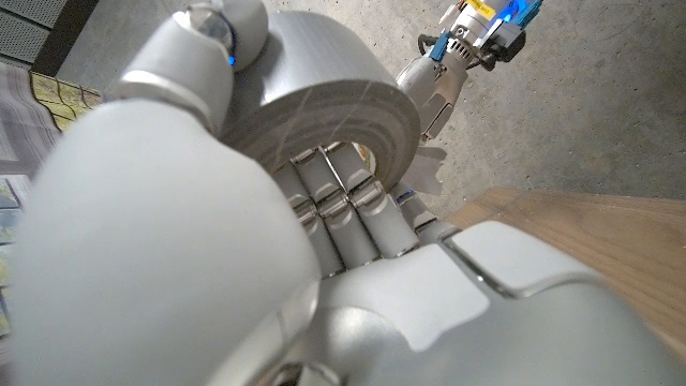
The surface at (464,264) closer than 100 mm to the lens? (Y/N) Y.
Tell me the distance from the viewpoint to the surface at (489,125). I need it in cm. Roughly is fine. I'd say 65 cm.
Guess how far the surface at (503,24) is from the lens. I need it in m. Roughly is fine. It's roughly 0.25 m from the lens.
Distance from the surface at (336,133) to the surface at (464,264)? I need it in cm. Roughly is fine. ~6 cm
